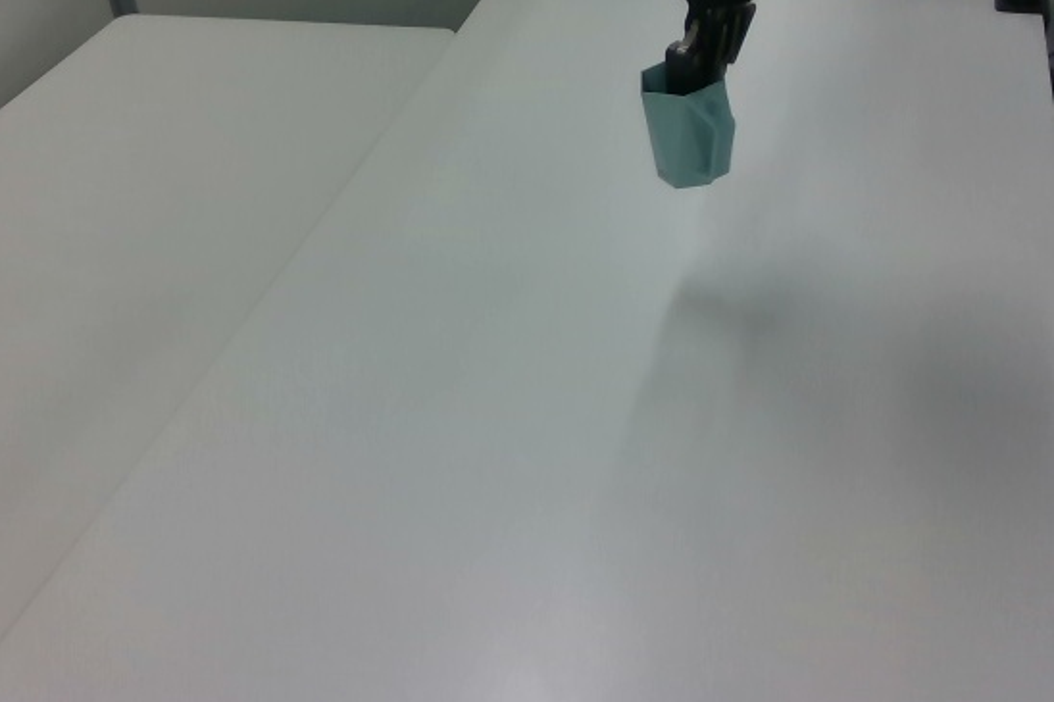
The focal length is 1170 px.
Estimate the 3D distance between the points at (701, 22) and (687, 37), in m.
0.02
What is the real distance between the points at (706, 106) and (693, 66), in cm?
7.7
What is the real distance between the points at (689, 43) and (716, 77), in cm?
8.4
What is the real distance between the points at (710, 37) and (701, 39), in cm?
1.0
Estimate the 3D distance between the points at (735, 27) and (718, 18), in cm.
3.5
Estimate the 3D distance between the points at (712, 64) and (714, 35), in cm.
2.9
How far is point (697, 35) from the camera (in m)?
1.05
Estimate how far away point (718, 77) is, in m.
1.12
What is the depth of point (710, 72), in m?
1.09
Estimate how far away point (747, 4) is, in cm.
110.9
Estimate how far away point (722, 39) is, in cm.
107.0
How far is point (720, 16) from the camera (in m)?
1.06
